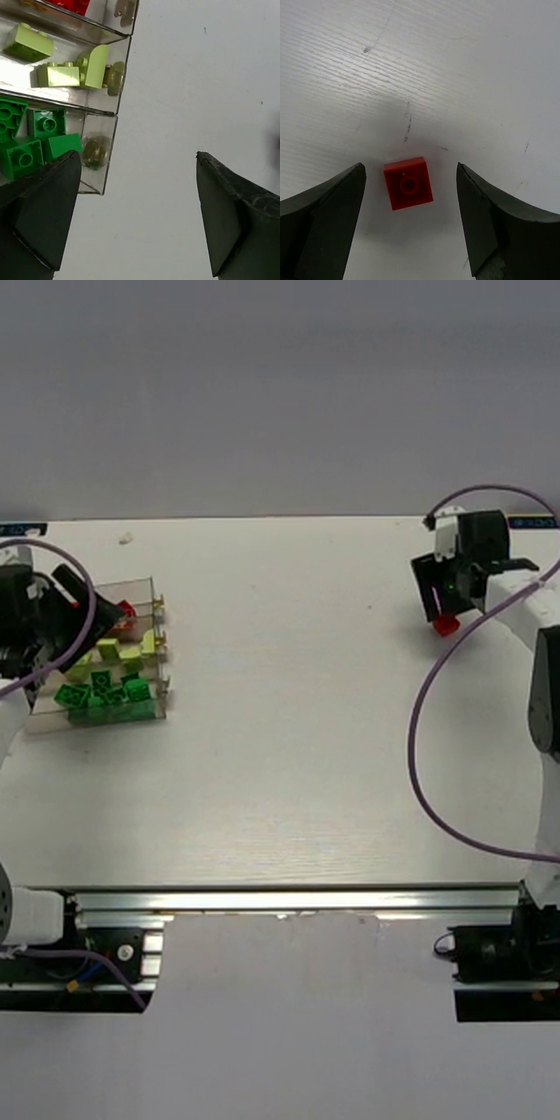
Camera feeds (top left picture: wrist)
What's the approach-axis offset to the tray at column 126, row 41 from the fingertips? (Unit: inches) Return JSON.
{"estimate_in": 6.2}

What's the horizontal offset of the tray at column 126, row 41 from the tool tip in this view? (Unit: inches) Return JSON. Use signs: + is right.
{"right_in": -0.6}

